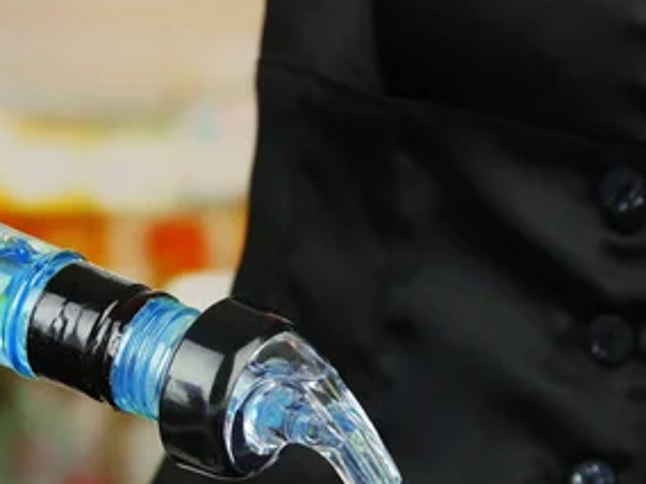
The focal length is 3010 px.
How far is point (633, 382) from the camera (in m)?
0.892
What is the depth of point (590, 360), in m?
0.898
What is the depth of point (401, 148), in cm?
91.4
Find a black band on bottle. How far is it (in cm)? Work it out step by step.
Position in the image: (212, 387)
Endpoints: (194, 469), (235, 301)
Apparent size = √((235 - 194)² + (469 - 301)²) = 173 px
Actual size ≈ 3.6 cm
Depth = focal length · actual size / apparent size = 3010 · 3.6 / 173 = 62.6 cm
